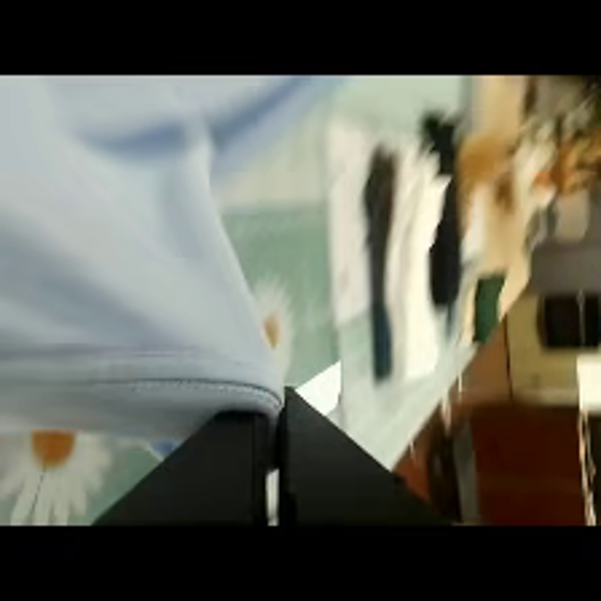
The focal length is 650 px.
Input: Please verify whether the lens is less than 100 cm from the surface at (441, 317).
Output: no
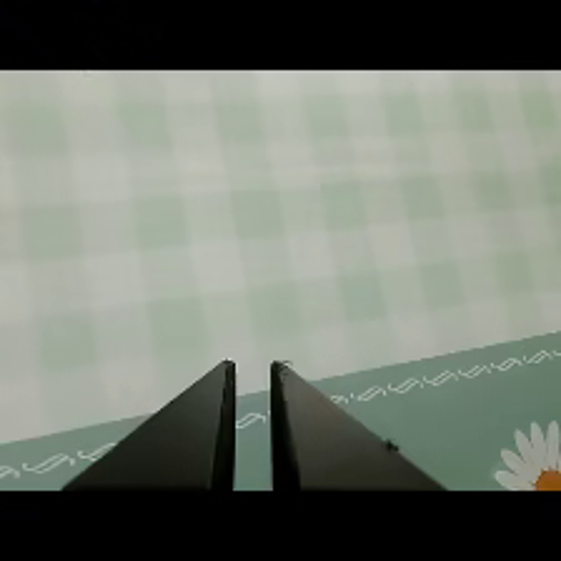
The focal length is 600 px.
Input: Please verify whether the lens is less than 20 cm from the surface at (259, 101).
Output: no
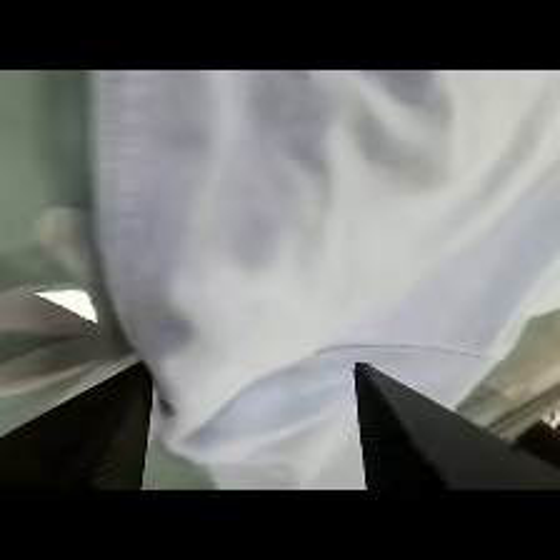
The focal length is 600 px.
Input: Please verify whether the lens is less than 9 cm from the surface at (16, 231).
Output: no
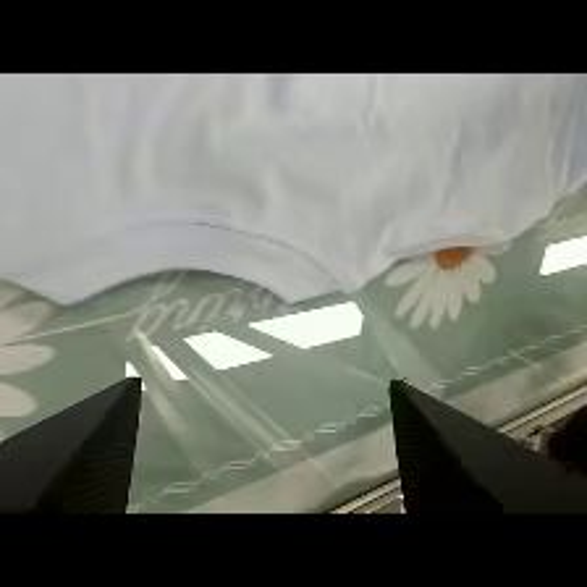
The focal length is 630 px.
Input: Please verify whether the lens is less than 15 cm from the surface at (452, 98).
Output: no
